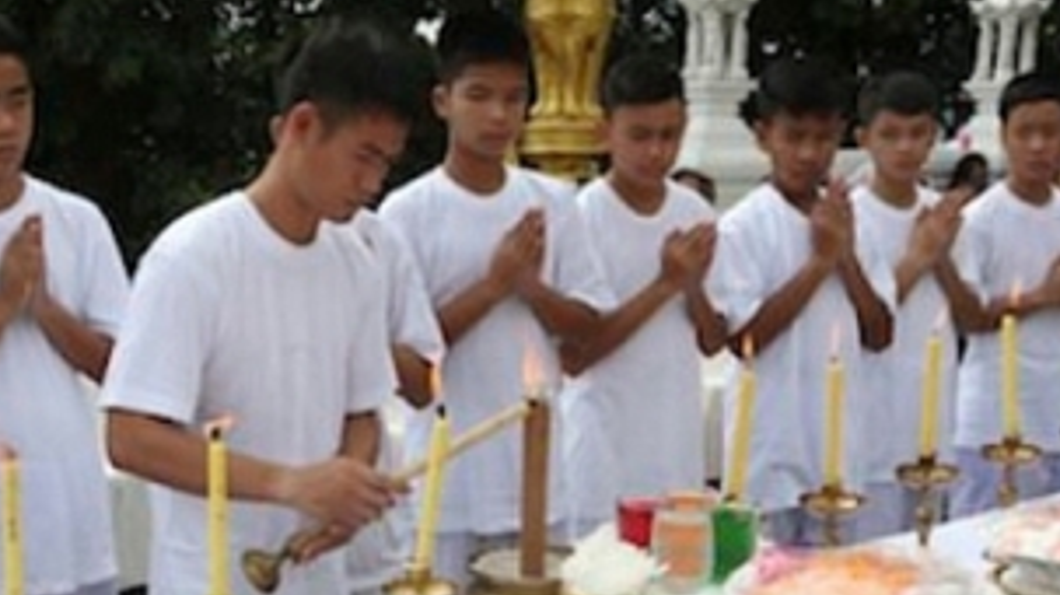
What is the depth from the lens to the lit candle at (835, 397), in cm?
193.0
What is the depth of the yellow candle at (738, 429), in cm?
187.1
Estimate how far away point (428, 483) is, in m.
1.63
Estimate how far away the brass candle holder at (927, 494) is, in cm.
213.7
